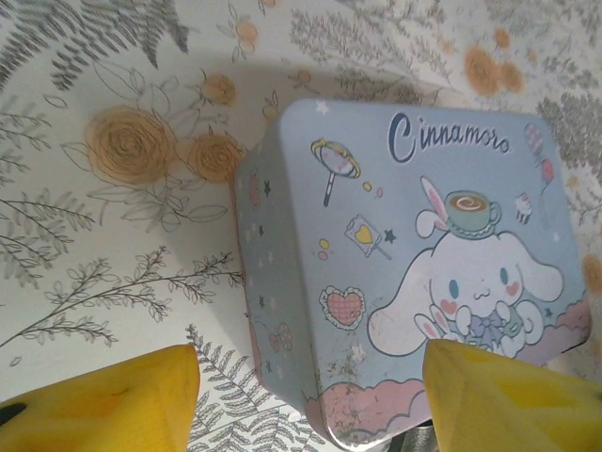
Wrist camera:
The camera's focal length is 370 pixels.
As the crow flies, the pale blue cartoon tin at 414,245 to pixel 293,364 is 6.8 centimetres.
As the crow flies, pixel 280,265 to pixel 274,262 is 0.7 centimetres.
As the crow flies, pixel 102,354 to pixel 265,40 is 19.2 centimetres.
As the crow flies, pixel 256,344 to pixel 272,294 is 4.3 centimetres.
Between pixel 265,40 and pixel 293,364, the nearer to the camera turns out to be pixel 293,364.
